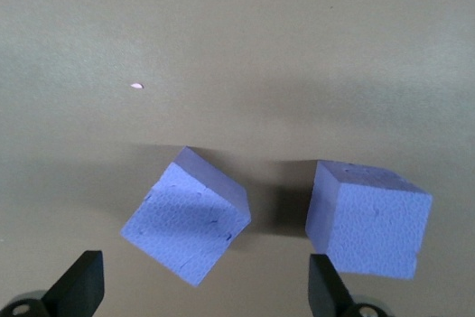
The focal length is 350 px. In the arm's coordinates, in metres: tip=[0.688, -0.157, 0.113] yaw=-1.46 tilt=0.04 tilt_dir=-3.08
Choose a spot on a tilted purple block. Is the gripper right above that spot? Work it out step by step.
Tilted purple block: pixel (188, 216)
Spot straight below the gripper: (212, 227)
Offset right in the image ≈ -0.015 m
Offset up in the image ≈ 0.008 m
Image right, in the arm's axes = (cos(yaw), sin(yaw)) = (cos(-1.46), sin(-1.46)) = (0.111, -0.994)
Image up, in the arm's axes = (-sin(yaw), cos(yaw)) = (0.994, 0.111)
Move = offset right · image right + offset up · image up = -0.015 · (0.111, -0.994) + 0.008 · (0.994, 0.111) = (0.006, 0.016) m
Goal = tip + move = (0.688, -0.157) + (0.006, 0.016) = (0.694, -0.141) m
Length of the move = √(0.006² + 0.016²) = 0.017 m
Lined up (within 0.02 m)? 0.017 < 0.02, so yes
